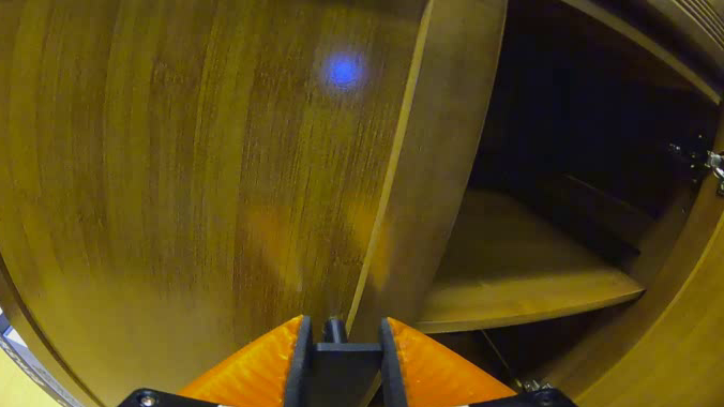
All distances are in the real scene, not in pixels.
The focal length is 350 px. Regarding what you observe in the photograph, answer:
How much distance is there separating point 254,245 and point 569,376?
15.78 inches

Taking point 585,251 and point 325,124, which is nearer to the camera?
point 325,124

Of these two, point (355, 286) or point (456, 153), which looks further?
point (355, 286)

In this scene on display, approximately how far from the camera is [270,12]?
0.093 meters

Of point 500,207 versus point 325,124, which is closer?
point 325,124

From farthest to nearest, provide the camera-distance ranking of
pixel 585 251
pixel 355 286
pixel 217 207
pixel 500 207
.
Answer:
pixel 500 207 > pixel 585 251 > pixel 355 286 > pixel 217 207

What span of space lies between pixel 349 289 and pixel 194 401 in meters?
0.100

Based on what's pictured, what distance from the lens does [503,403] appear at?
0.232ft

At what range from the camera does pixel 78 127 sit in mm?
96

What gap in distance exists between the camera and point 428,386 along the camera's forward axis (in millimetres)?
90

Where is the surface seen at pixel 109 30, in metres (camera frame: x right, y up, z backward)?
(-0.091, 0.068, -0.083)

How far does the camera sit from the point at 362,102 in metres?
0.118

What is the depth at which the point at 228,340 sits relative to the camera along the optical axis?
16.0cm

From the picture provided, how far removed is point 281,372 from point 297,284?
0.188ft

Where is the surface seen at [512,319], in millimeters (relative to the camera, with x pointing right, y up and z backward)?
(99, -90, -201)

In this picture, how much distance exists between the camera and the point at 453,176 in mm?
140

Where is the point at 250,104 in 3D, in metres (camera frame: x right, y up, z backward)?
(-0.039, 0.038, -0.109)

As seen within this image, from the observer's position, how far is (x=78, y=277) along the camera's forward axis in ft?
0.420

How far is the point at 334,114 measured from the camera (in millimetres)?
118

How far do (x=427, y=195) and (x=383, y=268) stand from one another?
4.4cm

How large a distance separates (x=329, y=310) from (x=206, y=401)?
96mm

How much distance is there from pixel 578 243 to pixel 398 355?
31.6cm

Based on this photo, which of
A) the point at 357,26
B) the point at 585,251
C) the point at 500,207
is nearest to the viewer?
the point at 357,26
